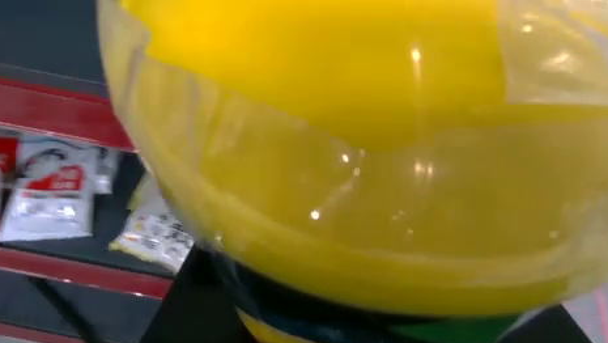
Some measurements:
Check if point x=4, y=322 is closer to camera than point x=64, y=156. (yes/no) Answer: no
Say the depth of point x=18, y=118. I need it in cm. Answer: 32.4
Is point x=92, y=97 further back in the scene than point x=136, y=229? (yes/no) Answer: no
